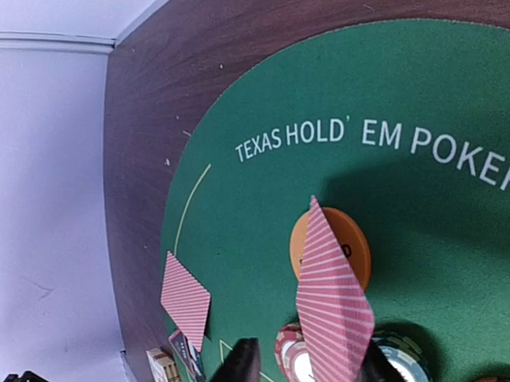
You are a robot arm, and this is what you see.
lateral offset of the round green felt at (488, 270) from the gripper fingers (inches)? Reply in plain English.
Measured left/right from the fingertips, the round green felt at (488, 270) sits 2.6 in right.
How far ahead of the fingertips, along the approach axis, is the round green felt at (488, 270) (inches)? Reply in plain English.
The round green felt at (488, 270) lies ahead of the gripper tips, along the gripper axis, by 0.7 in.
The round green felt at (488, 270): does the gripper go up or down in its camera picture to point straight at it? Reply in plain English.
Per the wrist feed, pointing the jaws at the round green felt at (488, 270) needs a move up.
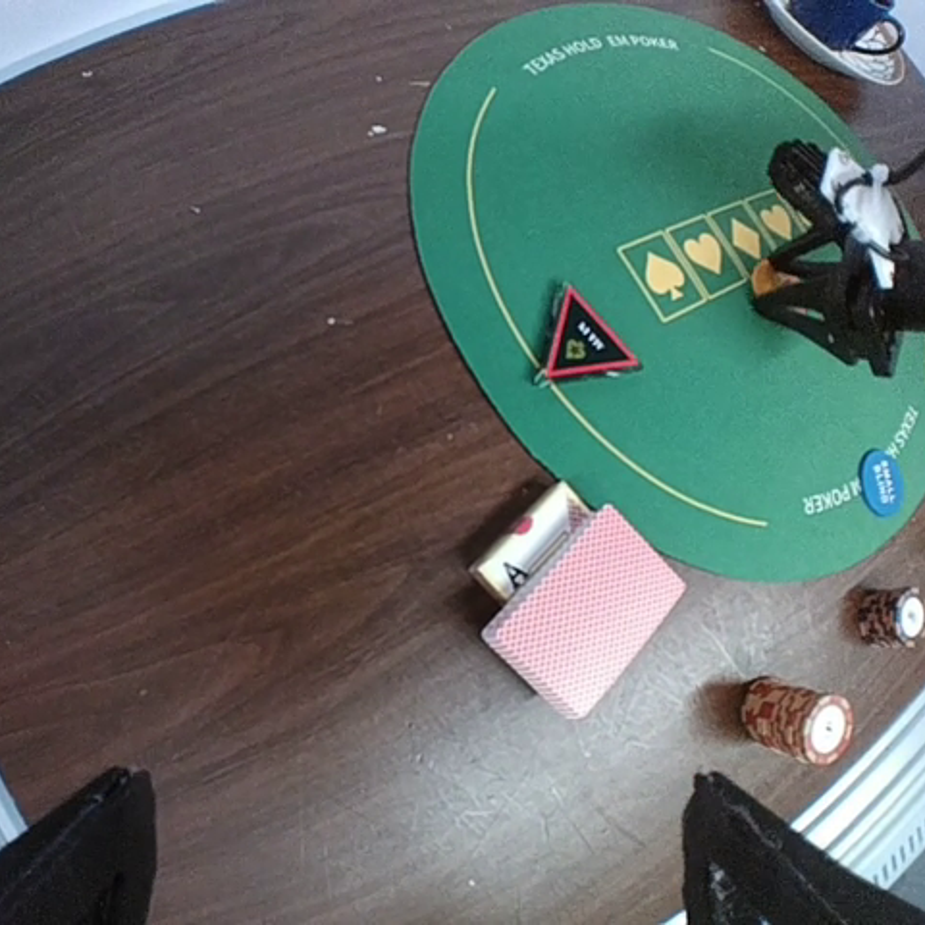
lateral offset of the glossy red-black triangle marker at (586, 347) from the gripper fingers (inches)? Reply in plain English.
Measured left/right from the fingertips, the glossy red-black triangle marker at (586, 347) sits 3.8 in right.
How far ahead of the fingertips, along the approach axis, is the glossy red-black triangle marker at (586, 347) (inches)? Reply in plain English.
The glossy red-black triangle marker at (586, 347) lies ahead of the gripper tips, along the gripper axis, by 11.5 in.
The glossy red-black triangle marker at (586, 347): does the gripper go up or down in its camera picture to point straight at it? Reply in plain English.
Per the wrist feed, pointing the jaws at the glossy red-black triangle marker at (586, 347) needs a move up.
